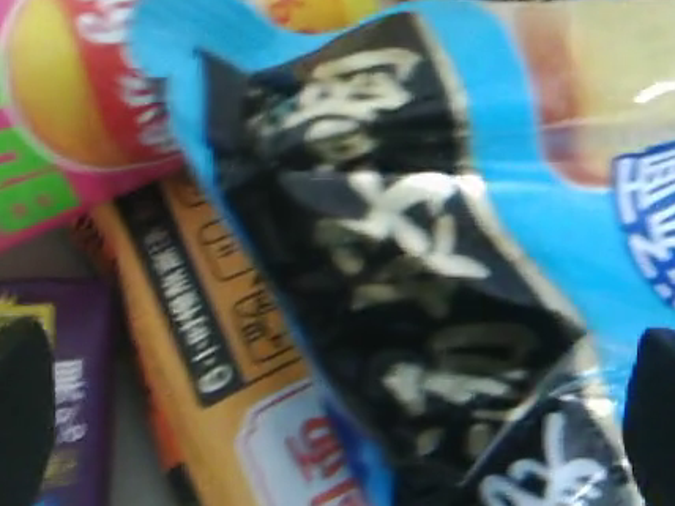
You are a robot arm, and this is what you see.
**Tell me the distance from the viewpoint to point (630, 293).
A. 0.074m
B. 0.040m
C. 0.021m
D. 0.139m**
D.

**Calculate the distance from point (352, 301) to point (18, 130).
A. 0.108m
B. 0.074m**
B.

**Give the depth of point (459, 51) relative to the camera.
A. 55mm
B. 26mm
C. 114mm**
C.

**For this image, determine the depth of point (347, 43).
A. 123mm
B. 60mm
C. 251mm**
A.

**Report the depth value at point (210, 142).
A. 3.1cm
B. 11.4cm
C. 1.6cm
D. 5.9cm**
B.

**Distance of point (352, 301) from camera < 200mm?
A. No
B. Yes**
B.

